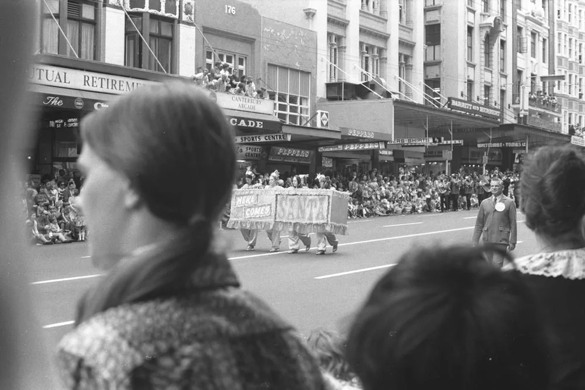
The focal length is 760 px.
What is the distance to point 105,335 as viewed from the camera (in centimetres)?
131

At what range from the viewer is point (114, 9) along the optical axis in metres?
24.4

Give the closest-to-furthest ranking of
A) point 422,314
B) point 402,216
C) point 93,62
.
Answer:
point 422,314 → point 93,62 → point 402,216

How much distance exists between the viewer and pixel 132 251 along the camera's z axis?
148 cm

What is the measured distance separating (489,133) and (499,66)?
10152 mm

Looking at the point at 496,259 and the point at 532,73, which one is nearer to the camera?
the point at 496,259

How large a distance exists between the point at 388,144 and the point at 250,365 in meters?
37.4

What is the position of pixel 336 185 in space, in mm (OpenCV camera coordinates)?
(1703, -389, 29547)

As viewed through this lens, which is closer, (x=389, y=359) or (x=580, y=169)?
(x=389, y=359)

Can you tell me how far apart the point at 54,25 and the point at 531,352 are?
23.2m

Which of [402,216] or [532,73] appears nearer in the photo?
[402,216]

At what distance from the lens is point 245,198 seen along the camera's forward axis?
56.3 ft

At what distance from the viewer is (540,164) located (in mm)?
3049

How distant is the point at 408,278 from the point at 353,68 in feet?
122

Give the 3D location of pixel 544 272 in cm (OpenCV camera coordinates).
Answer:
(96, 29, 288)

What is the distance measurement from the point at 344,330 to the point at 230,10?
29.4 meters

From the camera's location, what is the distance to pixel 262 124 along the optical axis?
26.0 m

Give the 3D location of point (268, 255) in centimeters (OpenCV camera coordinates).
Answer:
(-47, 121, 1509)

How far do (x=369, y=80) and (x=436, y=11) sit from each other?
1258 cm

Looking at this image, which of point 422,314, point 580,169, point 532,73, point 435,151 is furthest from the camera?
point 532,73

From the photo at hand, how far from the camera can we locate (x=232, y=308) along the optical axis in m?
1.45

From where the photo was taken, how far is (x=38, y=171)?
76.6 ft

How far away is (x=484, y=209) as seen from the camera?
31.3 ft
